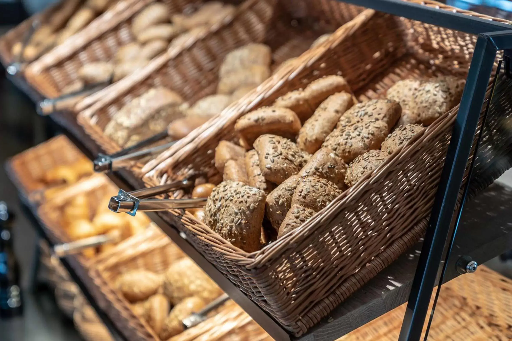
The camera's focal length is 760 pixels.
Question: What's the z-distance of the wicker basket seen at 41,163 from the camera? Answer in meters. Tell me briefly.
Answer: It's about 1.79 metres away.

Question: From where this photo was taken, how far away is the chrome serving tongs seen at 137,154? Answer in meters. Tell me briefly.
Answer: It's 1.15 metres away.

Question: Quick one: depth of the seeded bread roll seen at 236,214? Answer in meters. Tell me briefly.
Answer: Estimated at 0.94 metres.

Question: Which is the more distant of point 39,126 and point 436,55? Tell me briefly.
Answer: Farther: point 39,126

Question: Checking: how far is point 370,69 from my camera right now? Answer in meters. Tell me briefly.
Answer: Close to 1.21 metres.

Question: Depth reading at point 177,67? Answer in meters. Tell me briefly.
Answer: Depth: 1.39 metres.

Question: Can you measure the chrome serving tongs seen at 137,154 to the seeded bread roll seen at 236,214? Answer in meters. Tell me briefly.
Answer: Estimated: 0.27 metres.

